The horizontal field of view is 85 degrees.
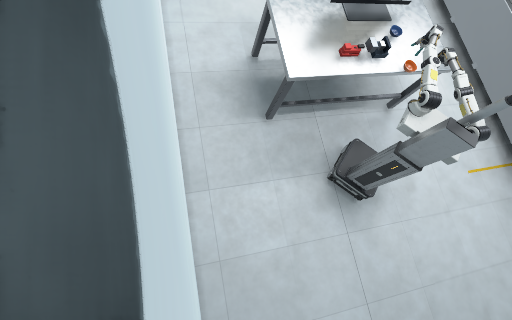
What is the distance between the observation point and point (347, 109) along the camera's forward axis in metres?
3.014

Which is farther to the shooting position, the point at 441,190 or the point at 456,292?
the point at 441,190

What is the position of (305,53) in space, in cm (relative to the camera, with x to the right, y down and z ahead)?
(37.8, -81.4, 212.2)

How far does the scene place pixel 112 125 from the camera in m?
0.464

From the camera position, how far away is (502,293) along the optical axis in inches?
107.24

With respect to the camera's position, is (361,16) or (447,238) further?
(447,238)

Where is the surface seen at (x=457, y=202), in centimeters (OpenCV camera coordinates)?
(213.4, 45.0, 294.3)

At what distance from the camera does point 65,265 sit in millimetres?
231

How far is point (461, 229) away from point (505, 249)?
53.4 cm

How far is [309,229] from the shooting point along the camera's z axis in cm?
251.1

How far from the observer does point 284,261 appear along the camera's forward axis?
237.8cm

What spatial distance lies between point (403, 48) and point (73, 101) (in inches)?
105.40

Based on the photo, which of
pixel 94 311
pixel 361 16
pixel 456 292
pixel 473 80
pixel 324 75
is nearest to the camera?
pixel 94 311

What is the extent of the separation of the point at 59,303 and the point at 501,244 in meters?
3.892

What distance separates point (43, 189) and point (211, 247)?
7.221ft

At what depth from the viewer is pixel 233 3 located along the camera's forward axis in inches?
123.34

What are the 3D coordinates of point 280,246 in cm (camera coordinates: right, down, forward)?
(21.2, 75.0, 241.0)

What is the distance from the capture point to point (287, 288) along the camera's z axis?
7.596 ft

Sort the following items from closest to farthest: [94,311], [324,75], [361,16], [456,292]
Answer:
1. [94,311]
2. [324,75]
3. [361,16]
4. [456,292]

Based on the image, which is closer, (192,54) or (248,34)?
(192,54)

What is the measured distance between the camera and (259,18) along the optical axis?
314.6 centimetres

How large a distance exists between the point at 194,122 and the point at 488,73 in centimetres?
342.8

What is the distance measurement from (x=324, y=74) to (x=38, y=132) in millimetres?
2100
